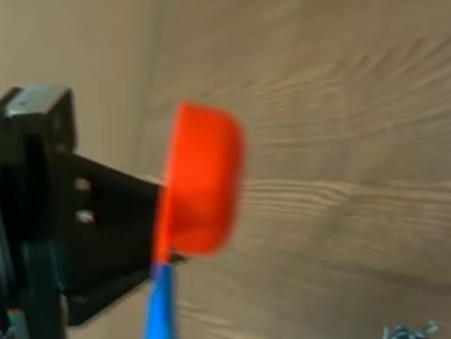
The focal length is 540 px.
| the orange scoop width (real) | 0.03 m |
| the orange scoop longest visible dimension | 0.06 m |
| range to the orange scoop | 0.20 m |
